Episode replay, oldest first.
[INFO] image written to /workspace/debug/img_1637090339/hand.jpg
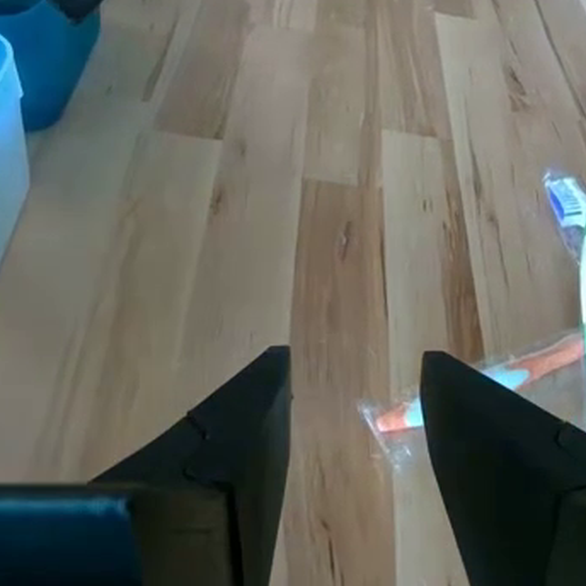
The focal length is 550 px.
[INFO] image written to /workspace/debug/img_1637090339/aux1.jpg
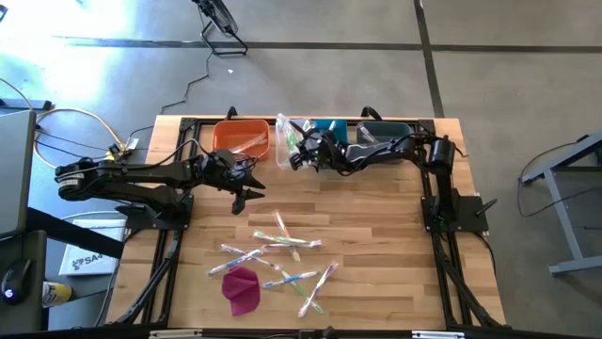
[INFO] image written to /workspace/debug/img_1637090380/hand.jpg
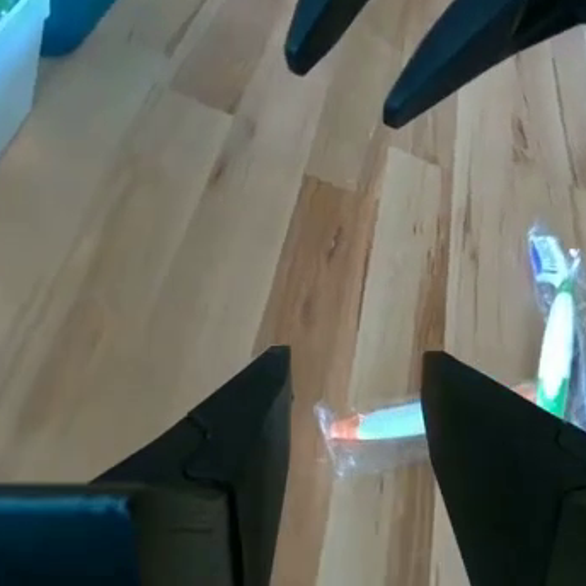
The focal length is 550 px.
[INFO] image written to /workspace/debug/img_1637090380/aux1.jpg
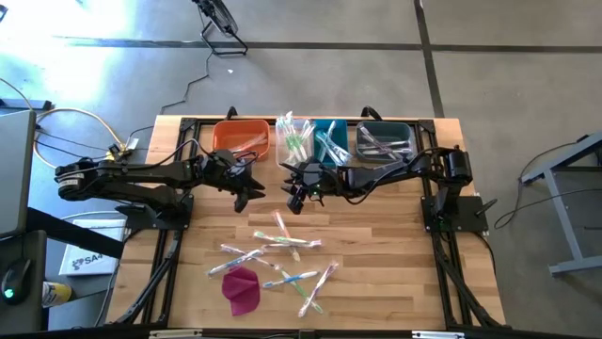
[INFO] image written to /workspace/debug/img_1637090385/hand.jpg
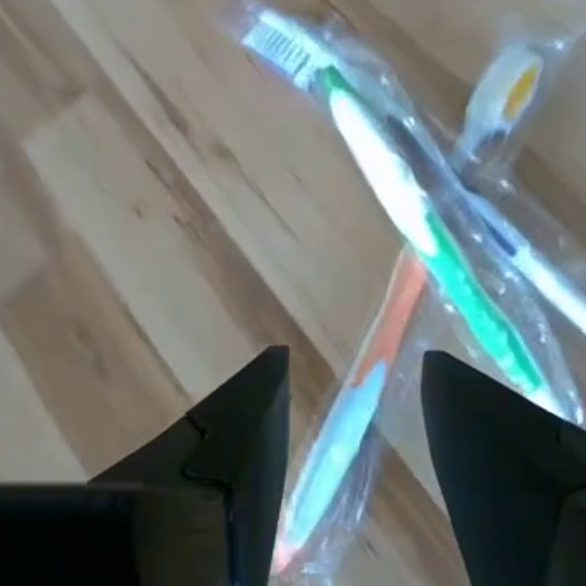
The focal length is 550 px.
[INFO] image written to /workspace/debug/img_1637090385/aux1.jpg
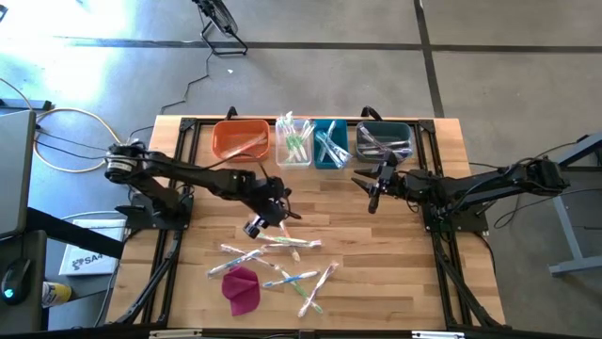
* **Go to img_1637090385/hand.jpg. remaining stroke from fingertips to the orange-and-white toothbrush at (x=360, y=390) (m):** 0.06
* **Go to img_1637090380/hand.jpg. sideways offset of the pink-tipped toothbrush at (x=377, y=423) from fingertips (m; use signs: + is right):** 0.02
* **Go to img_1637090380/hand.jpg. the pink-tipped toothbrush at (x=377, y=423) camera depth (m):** 0.23
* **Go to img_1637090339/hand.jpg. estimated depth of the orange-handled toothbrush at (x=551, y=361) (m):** 0.25
